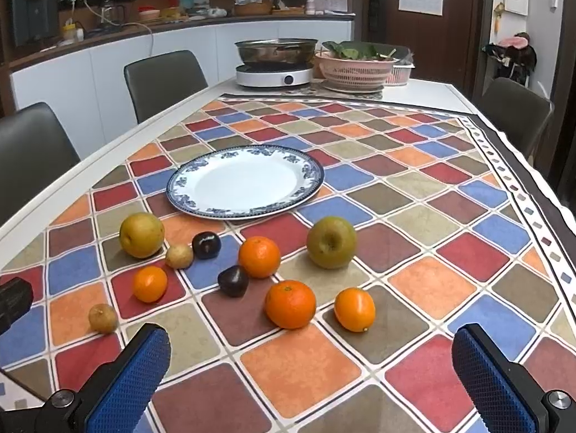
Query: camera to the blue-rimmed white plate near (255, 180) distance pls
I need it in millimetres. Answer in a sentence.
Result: The range from the camera to the blue-rimmed white plate near (255, 180) is 478 mm.
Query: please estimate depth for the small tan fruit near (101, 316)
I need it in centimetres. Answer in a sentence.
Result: From the viewpoint of this photo, the small tan fruit near (101, 316) is 24.2 cm away.
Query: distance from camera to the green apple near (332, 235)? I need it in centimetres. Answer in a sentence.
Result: The green apple near (332, 235) appears at a camera distance of 31.1 cm.
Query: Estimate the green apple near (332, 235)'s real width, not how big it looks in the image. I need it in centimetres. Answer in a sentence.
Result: To fit around the green apple near (332, 235), the fingers should spread 4.6 cm.
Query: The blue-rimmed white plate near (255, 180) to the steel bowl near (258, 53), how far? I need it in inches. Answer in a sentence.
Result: The steel bowl near (258, 53) lies at a distance from the blue-rimmed white plate near (255, 180) of about 25.5 in.
